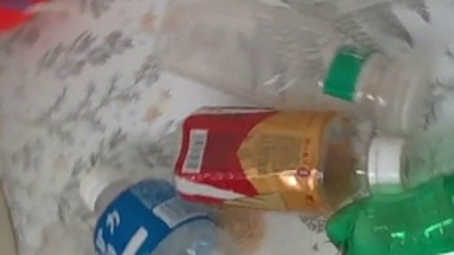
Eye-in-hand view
Input: Which sits closer to the frame's left border: the white-capped bottle at (267,54) or the green bottle at (432,243)?
[A] the green bottle [B] the white-capped bottle
Output: [B]
Input: If the white-capped bottle at (267,54) were in the middle of the frame, which direction, left or right, would the camera turn to put the green bottle at (432,243) there instead?
[A] right [B] left
Output: [A]
